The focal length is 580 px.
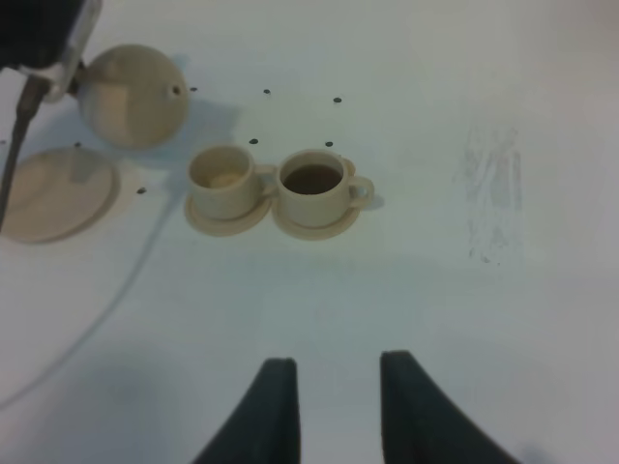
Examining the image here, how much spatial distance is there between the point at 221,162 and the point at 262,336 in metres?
0.14

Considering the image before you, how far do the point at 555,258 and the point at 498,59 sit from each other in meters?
0.23

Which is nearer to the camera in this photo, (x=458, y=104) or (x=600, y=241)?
(x=600, y=241)

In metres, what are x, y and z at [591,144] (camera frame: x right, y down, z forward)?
(0.217, -0.070, 0.450)

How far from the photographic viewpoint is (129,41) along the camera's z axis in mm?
621

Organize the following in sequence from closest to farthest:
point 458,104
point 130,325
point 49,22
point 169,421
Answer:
1. point 49,22
2. point 169,421
3. point 130,325
4. point 458,104

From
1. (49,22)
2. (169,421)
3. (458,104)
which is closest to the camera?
(49,22)

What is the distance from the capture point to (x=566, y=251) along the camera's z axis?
39.0cm

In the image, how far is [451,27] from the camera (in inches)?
22.44

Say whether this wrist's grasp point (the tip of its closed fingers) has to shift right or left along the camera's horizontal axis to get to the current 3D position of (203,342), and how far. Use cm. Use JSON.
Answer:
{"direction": "left", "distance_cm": 7.2}

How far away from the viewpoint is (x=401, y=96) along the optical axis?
0.51 meters

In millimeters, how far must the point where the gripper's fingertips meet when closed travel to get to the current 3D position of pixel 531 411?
247

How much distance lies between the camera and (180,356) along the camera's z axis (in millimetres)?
372

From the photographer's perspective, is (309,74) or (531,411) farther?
(309,74)

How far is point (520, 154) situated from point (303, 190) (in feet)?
0.56

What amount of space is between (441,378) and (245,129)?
27.7cm

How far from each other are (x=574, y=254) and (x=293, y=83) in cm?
28.9

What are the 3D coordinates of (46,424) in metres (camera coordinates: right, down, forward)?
(-0.041, 0.030, 0.093)

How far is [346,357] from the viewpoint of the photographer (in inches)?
14.12

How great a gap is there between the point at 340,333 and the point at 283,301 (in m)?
0.05

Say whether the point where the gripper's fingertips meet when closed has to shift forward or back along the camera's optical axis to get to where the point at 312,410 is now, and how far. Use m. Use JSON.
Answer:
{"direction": "forward", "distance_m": 0.220}

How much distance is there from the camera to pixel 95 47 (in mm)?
620

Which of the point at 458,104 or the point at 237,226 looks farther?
the point at 458,104

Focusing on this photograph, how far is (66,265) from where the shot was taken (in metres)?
0.43

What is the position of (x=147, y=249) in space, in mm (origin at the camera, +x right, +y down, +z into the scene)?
(-118, 10, 433)

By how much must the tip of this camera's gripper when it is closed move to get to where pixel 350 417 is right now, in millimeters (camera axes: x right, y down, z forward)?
(20, 73, 215)

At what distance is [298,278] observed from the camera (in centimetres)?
40.0
